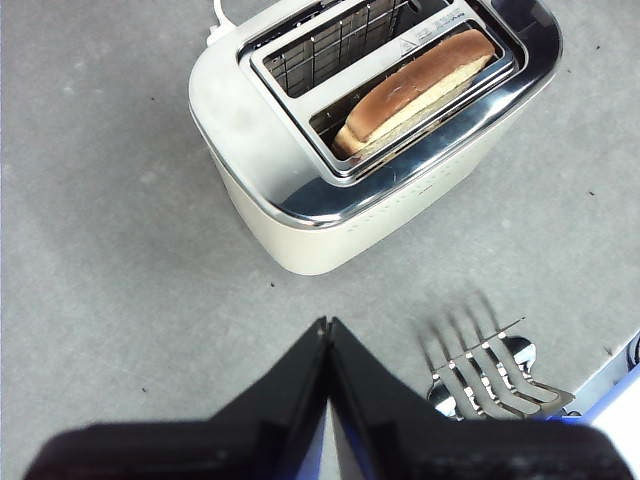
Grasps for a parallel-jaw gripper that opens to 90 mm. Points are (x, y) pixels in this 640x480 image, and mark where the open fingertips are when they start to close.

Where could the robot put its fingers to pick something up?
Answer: [[400, 65], [444, 124]]

